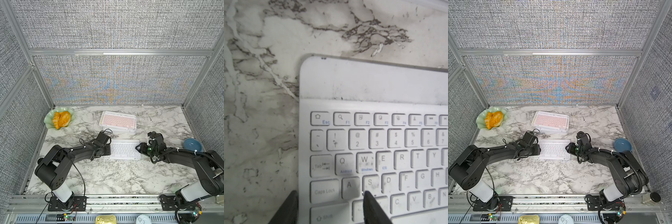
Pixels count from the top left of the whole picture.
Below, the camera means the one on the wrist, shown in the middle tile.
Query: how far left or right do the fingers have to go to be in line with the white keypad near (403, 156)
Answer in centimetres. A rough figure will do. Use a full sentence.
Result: The side offset from the fingertips to the white keypad near (403, 156) works out to 6cm to the right.
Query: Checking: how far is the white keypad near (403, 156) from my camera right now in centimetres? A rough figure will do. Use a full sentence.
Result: In this image, the depth of the white keypad near (403, 156) is roughly 11cm.
